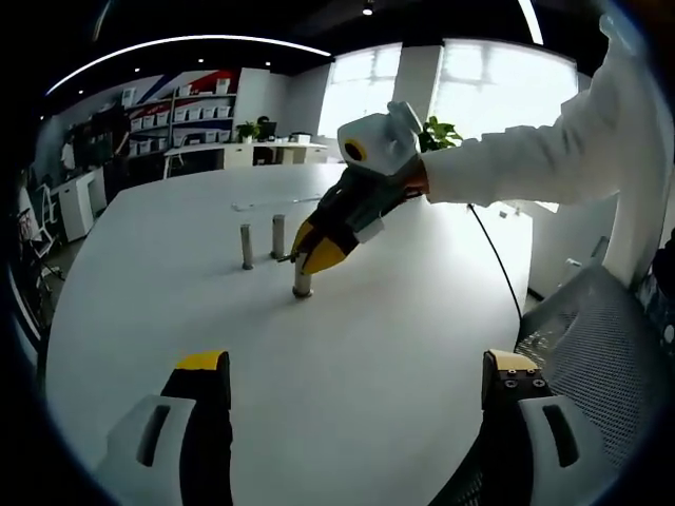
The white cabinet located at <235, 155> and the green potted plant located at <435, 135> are 2601 millimetres apart.
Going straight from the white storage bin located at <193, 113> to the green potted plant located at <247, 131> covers 2362 millimetres.
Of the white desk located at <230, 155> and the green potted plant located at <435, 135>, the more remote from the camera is the white desk.
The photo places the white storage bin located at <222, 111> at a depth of 3621 millimetres.
